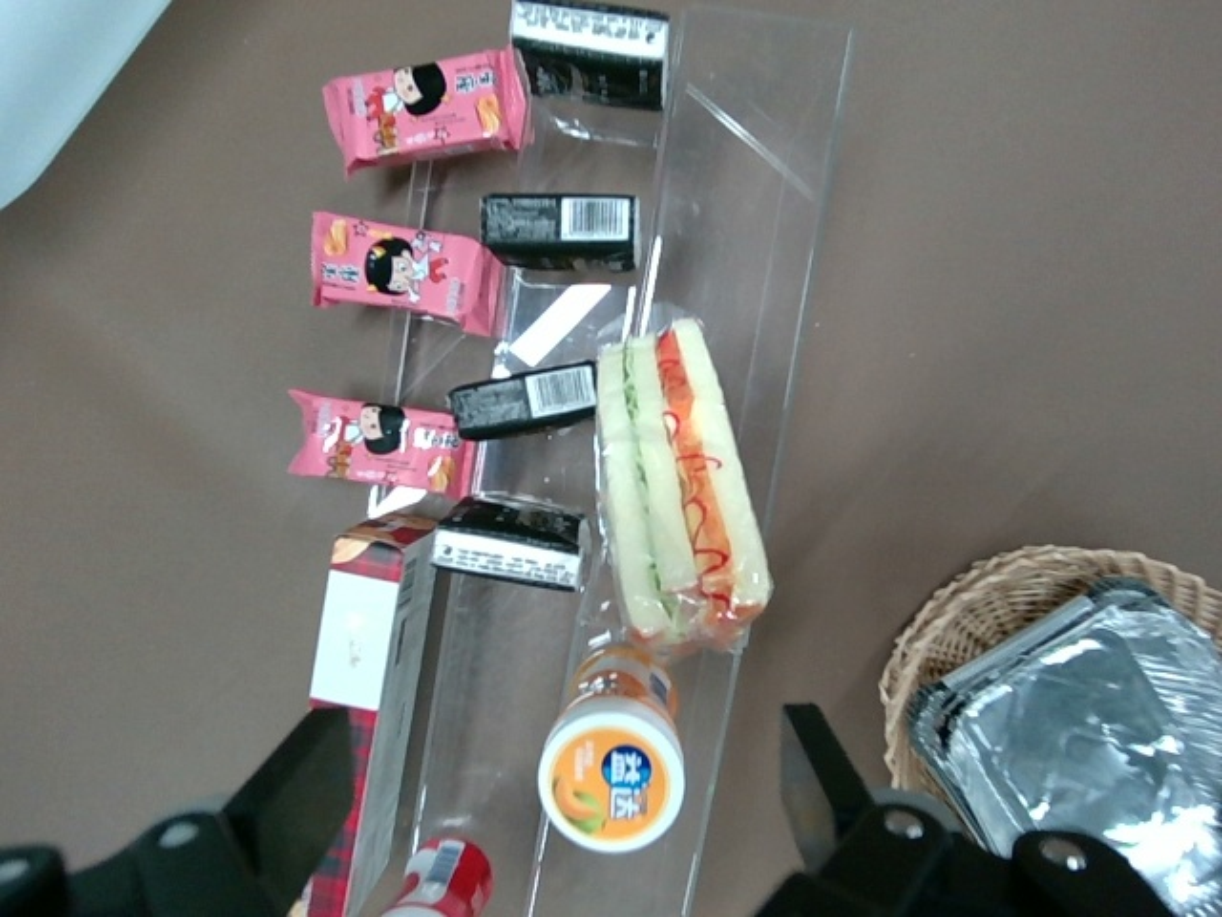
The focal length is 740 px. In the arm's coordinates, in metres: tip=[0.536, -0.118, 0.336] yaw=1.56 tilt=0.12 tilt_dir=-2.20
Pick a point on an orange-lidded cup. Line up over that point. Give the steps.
Orange-lidded cup: at (613, 768)
Where the gripper would land: (619, 602)
Gap right in the picture ≈ -0.005 m
Gap up in the picture ≈ -0.068 m
Picture right, in the arm's axes = (cos(yaw), sin(yaw)) = (cos(1.56), sin(1.56)) = (0.011, 1.000)
Picture up, in the arm's axes = (-sin(yaw), cos(yaw)) = (-1.000, 0.011)
Move = gap right × picture right + gap up × picture up = -0.005 × (0.011, 1.000) + (-0.068) × (-1.000, 0.011) = (0.068, -0.006) m
Target = tip + move = (0.536, -0.118) + (0.068, -0.006) = (0.604, -0.124) m
Distance to move = √(0.068² + (-0.006)²) = 0.068 m
Already lined up (within 0.02 m)? 0.068 ≥ 0.02, so no
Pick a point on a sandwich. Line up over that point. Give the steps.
Sandwich: at (682, 482)
Where the gripper would land: (619, 602)
Gap right in the picture ≈ 0.021 m
Gap up in the picture ≈ 0.037 m
Picture right, in the arm's axes = (cos(yaw), sin(yaw)) = (cos(1.56), sin(1.56)) = (0.011, 1.000)
Picture up, in the arm's axes = (-sin(yaw), cos(yaw)) = (-1.000, 0.011)
Move = gap right × picture right + gap up × picture up = 0.021 × (0.011, 1.000) + 0.037 × (-1.000, 0.011) = (-0.037, 0.021) m
Target = tip + move = (0.536, -0.118) + (-0.037, 0.021) = (0.499, -0.097) m
Distance to move = √((-0.037)² + 0.021²) = 0.043 m
Already lined up (within 0.02 m)? 0.043 ≥ 0.02, so no
